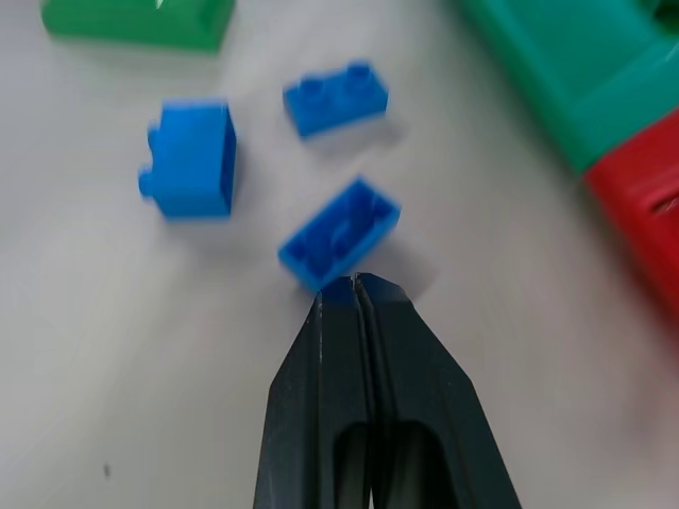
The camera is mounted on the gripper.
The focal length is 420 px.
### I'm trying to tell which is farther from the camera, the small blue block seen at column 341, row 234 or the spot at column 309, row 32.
It's the spot at column 309, row 32.

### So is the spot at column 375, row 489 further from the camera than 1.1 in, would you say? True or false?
true

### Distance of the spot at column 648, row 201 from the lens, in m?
The depth is 0.097 m.

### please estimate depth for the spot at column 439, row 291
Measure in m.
Close to 0.114 m.

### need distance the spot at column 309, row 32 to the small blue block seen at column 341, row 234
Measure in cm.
Best guess: 9.4 cm.

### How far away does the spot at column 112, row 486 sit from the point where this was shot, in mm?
Looks like 92 mm.

